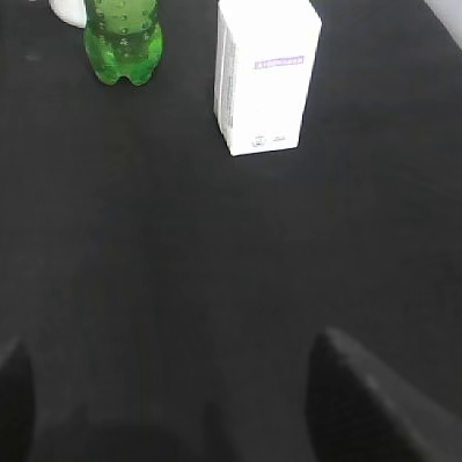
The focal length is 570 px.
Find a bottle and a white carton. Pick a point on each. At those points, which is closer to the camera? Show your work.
Bottle: at (124, 43), depth ≈ 39.2 cm
White carton: at (268, 37), depth ≈ 30.8 cm
Depths: 30.8 < 39.2
Closer to the camera: white carton
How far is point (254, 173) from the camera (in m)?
0.362
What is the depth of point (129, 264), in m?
0.321
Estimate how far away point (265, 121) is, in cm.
35.4
